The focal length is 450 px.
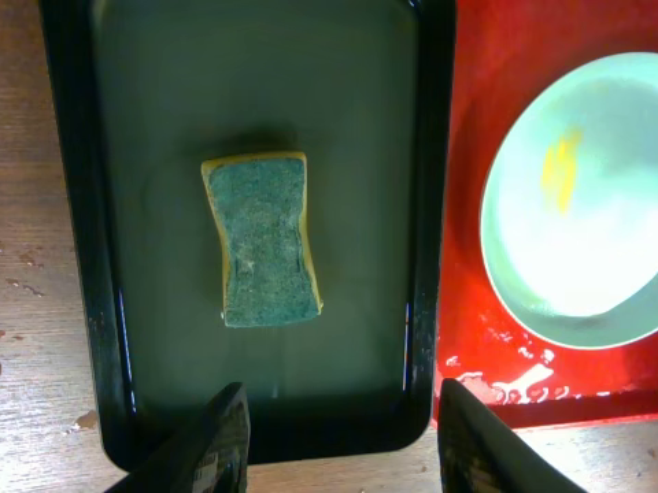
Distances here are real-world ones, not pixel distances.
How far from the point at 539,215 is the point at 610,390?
156 millimetres

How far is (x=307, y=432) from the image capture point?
0.294 m

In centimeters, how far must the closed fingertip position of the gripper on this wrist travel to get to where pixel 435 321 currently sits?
18.3

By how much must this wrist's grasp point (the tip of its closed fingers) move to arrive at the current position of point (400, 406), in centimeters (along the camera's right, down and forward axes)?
(4.6, 7.4, 20.5)

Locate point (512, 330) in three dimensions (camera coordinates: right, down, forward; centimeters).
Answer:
(12.7, 5.8, 30.3)

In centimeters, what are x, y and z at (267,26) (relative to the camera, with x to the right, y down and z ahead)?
(-3.3, -11.9, 24.1)

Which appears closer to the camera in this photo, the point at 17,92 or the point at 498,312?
the point at 17,92

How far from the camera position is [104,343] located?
24.7 cm

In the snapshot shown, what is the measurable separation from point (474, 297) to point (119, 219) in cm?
22.4

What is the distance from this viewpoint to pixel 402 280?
28.3 centimetres

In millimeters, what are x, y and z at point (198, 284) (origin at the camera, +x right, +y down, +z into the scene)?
(-78, 22, 269)

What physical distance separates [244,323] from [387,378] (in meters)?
0.108

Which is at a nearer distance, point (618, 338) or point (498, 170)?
point (498, 170)

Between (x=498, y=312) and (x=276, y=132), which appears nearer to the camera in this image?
(x=276, y=132)

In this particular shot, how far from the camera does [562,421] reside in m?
0.319

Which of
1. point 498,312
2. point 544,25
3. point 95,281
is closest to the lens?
point 95,281

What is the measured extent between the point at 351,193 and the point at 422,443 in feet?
0.615

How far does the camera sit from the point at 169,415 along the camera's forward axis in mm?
285

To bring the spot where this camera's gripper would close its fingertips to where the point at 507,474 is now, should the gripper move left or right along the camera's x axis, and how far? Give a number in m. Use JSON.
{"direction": "right", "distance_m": 0.021}

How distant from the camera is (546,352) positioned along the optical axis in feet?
1.019

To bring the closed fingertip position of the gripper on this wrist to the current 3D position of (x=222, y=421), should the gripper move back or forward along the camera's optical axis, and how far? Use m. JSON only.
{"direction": "back", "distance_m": 0.018}

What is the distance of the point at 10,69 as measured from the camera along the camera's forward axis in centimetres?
23.5

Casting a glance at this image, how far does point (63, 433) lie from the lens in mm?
283

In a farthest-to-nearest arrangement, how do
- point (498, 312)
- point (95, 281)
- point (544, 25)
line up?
point (498, 312) > point (544, 25) > point (95, 281)

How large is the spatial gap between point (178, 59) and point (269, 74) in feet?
0.157

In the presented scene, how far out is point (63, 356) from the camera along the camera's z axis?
10.71 inches

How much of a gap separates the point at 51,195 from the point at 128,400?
0.128 meters
